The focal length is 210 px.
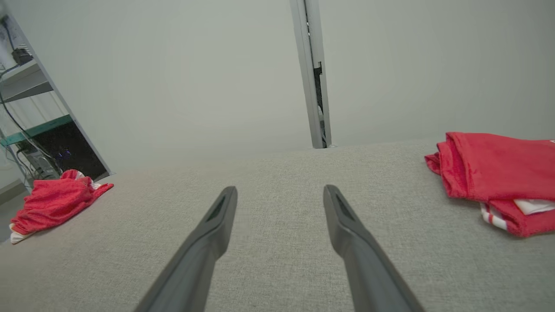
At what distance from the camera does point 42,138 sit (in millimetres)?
1259

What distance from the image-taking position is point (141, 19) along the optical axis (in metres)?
0.645

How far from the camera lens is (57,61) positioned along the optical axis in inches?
30.21

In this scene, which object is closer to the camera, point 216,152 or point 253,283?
point 253,283

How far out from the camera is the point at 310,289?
0.616 ft

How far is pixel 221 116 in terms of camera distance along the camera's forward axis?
75.5 cm

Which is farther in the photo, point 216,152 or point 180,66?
point 216,152

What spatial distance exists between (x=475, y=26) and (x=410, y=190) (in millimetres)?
544

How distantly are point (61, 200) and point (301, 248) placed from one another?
0.483 meters

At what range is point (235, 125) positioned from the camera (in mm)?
762

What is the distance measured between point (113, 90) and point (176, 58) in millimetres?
314

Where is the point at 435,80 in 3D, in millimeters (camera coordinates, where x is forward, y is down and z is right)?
(571, -253, 435)

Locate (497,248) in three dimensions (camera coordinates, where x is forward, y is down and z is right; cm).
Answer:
(17.9, 6.7, 19.5)

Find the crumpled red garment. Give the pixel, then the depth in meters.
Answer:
[52, 202], 0.402 meters

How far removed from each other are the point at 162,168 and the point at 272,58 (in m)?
0.439

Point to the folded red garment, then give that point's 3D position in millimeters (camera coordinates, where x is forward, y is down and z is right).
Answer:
(490, 169), at (231, -4, 240)

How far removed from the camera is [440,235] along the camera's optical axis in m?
0.203

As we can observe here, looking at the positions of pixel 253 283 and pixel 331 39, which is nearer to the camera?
pixel 253 283

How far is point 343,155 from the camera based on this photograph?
39.3 cm
